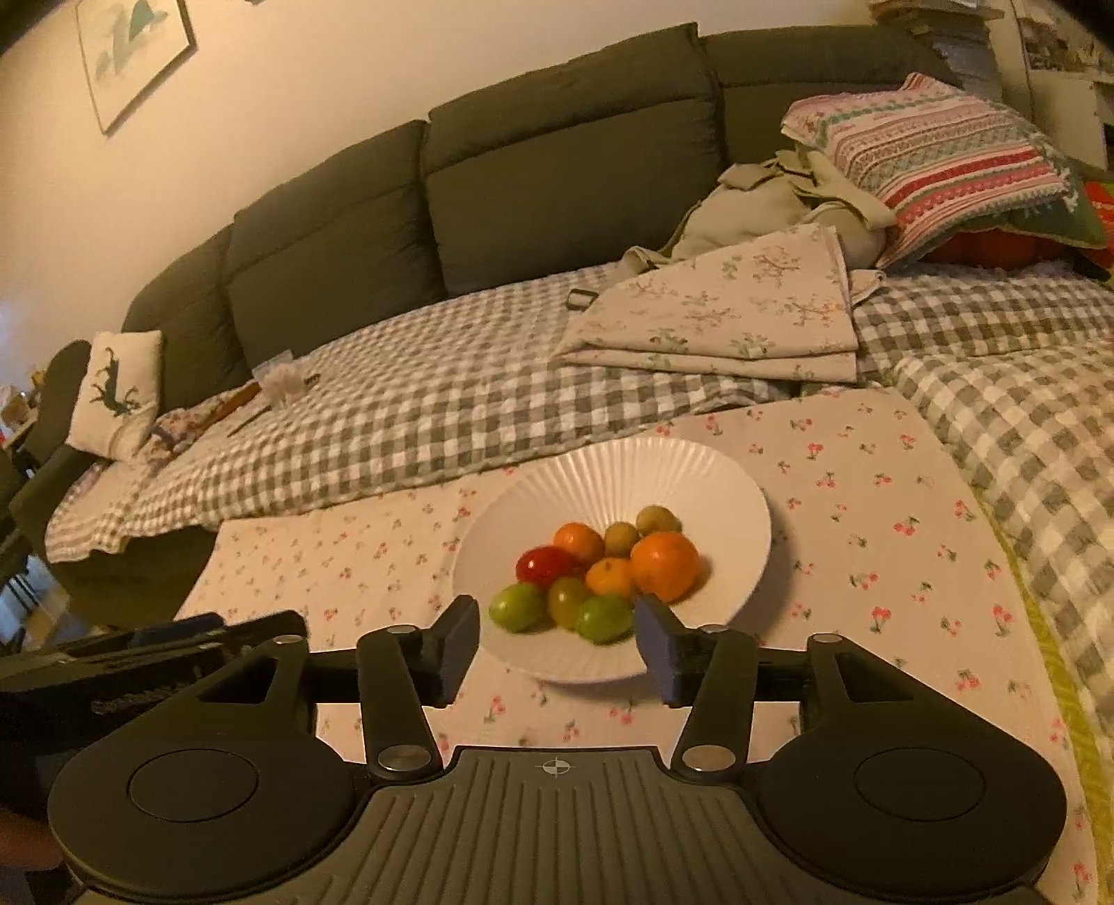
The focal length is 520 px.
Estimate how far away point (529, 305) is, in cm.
78.2
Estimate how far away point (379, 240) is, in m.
0.944
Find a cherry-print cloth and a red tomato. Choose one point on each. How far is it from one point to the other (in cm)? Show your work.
Cherry-print cloth: at (888, 554), depth ≈ 27.5 cm
Red tomato: at (539, 567), depth ≈ 32.7 cm
Difference across the image ≈ 21.7 cm
Depth difference = 32.7 - 27.5 = 5.2 cm
Total distance = sqrt(difference across the image^2 + depth difference^2) = sqrt(21.7^2 + 5.2^2) = 22.3 cm
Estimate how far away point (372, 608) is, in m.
0.407
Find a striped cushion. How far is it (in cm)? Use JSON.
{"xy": [945, 158], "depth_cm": 37.8}
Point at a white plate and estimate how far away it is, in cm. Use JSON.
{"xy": [597, 485], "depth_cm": 40.3}
